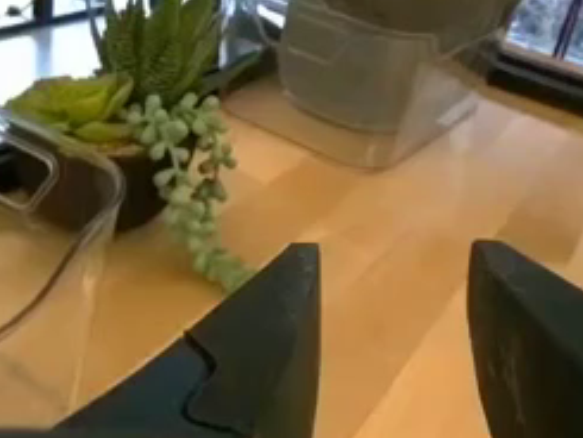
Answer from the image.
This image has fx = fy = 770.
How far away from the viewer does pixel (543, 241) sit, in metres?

0.509 metres.

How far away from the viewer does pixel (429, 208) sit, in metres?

0.520 metres.

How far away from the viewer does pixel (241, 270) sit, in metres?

0.407 metres.

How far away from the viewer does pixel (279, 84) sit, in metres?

0.622 metres.

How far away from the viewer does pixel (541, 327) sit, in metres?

0.077 metres.

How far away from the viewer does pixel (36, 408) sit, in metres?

0.314 metres.

